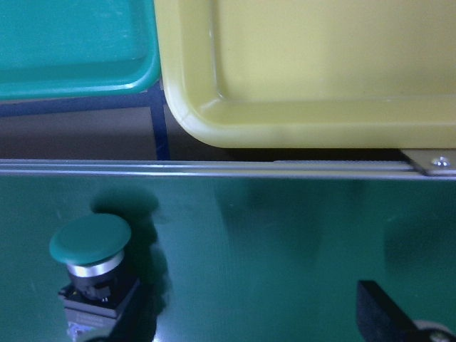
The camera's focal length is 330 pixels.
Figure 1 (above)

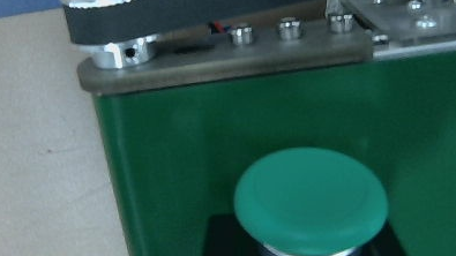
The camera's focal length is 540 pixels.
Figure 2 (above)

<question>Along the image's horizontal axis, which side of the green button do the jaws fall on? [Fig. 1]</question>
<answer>right</answer>
